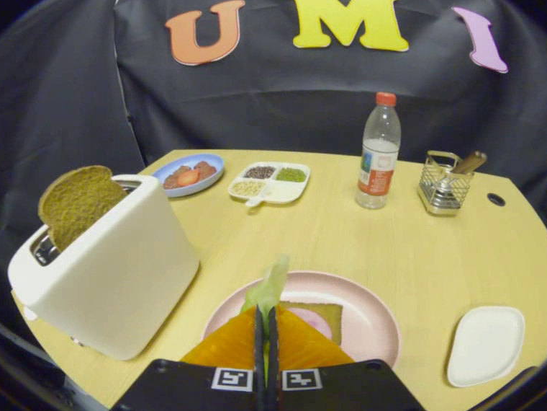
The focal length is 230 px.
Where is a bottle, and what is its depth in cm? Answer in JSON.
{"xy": [378, 151], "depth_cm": 33.6}
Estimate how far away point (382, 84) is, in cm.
56.4
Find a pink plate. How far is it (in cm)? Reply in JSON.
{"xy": [365, 317], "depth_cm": 21.7}
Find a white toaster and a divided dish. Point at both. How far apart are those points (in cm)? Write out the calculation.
White toaster: pixel (111, 273), depth: about 16.6 cm
Divided dish: pixel (270, 182), depth: about 48.7 cm
Offset across the image: about 19.3 cm
Depth offset = 48.7 - 16.6 = 32.1 cm
Distance = sqrt(offset across the image^2 + depth offset^2) = sqrt(19.3^2 + 32.1^2) = 37.5 cm
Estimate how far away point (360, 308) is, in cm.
22.8
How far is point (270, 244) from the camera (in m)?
0.357
